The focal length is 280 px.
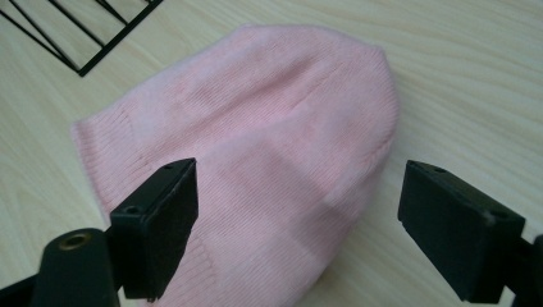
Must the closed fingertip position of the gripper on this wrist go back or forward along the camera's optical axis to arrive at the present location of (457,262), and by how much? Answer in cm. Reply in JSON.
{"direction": "back", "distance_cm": 4.1}

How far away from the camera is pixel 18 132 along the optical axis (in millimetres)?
250

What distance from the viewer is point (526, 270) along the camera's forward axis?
2.37 inches

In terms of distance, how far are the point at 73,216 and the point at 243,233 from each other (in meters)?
0.14

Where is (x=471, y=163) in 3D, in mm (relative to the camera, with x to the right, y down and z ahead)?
(124, 5, 169)

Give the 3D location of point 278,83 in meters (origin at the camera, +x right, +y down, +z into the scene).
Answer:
(0.005, -0.046, 0.180)

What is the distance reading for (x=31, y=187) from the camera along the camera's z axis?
0.23 metres

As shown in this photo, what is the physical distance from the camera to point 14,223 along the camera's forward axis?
221 mm

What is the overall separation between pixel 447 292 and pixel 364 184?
0.256 feet

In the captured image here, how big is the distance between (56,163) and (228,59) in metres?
0.17

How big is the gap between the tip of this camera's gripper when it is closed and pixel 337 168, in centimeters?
4.6

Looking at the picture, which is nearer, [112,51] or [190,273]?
[190,273]

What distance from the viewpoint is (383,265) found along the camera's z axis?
162 mm

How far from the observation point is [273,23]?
9.07 inches

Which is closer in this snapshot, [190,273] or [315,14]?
[190,273]

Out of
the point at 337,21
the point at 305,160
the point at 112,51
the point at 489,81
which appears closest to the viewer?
the point at 305,160

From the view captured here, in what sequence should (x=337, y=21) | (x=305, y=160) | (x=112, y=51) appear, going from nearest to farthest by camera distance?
(x=305, y=160) < (x=337, y=21) < (x=112, y=51)

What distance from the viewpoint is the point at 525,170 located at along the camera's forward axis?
0.16 m

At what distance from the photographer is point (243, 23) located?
0.24 m

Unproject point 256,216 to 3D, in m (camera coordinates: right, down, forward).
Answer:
(-0.008, 0.036, 0.161)

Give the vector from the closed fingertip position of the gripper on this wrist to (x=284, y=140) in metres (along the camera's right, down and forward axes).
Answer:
(0.000, -0.017, 0.054)

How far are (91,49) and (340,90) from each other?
243mm

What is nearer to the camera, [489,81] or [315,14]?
[489,81]

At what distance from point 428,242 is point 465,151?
118mm

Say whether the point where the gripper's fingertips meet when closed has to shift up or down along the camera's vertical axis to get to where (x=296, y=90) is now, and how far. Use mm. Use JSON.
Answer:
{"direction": "up", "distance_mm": 50}

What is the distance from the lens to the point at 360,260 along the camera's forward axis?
0.17 m

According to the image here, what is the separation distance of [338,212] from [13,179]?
26.9 centimetres
